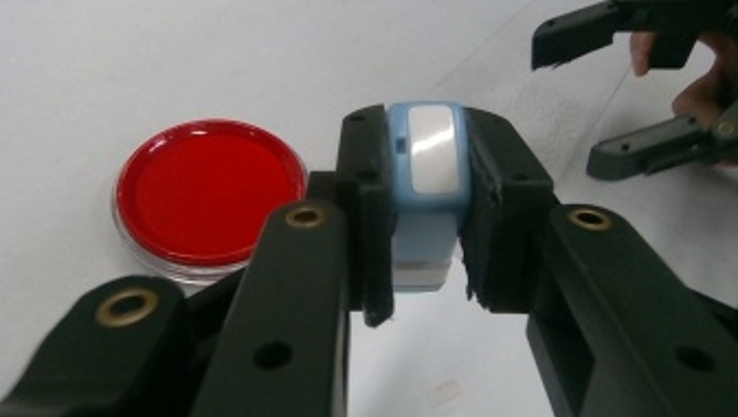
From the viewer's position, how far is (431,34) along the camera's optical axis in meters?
0.32

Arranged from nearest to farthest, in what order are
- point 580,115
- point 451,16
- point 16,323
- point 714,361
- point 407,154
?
1. point 714,361
2. point 407,154
3. point 16,323
4. point 580,115
5. point 451,16

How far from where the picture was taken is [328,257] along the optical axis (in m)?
0.07

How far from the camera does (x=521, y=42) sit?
0.34 m

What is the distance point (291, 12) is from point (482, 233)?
268 millimetres

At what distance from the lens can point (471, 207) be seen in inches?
3.81

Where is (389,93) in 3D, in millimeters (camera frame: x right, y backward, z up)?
(13, -280, 68)

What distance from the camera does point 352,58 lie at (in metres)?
0.29

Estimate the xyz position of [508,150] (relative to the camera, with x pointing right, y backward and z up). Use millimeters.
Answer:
(27, -92, 11)

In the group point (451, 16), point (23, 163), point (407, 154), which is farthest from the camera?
point (451, 16)

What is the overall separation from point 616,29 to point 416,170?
0.17 m

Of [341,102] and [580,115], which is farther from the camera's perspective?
[580,115]

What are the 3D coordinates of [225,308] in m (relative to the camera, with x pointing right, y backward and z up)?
(-0.023, -0.078, -0.016)

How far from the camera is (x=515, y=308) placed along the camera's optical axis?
0.299 ft

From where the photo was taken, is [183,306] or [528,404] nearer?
[183,306]

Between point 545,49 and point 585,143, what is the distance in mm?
86

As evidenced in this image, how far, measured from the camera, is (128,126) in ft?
0.76

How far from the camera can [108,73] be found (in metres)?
0.25

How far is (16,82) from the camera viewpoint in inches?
9.25

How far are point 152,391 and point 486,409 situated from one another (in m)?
0.15

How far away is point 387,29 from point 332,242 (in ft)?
0.91

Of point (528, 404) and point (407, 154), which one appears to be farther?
point (528, 404)

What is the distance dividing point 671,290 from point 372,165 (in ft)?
0.17
